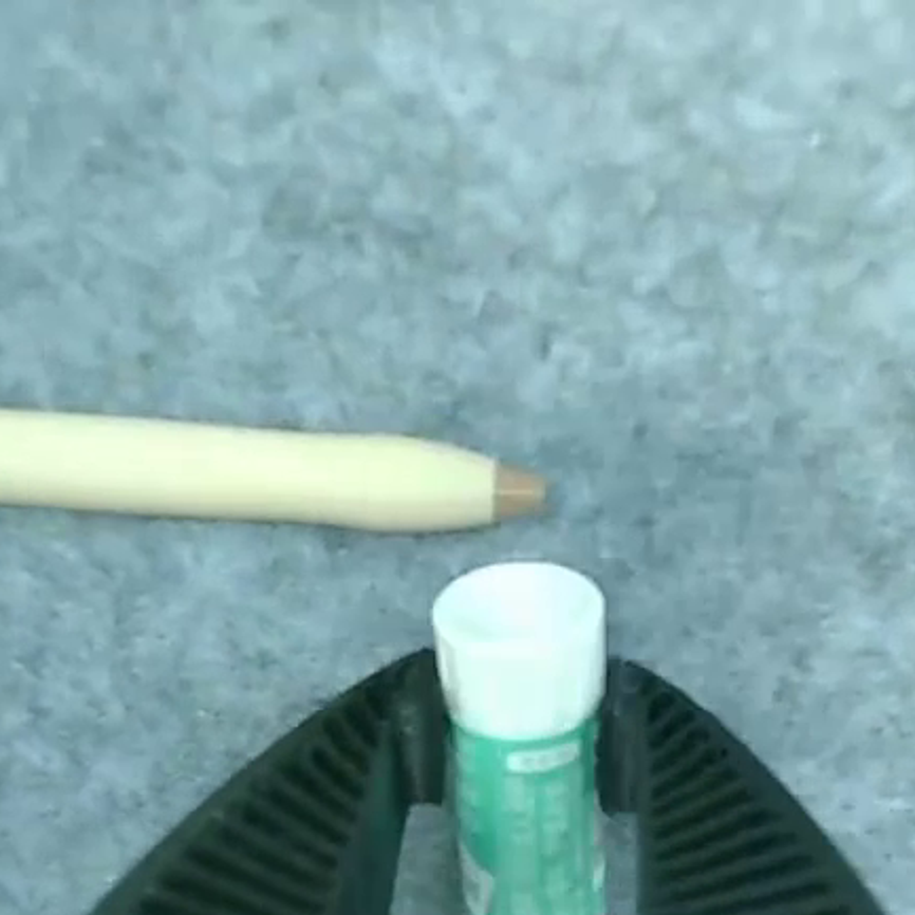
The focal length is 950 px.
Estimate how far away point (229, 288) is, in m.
0.11
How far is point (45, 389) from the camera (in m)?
0.11
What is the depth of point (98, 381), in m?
0.11
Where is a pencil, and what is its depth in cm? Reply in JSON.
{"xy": [187, 468], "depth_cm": 10.6}
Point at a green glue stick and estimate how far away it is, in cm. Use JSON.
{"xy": [523, 848], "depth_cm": 11.7}
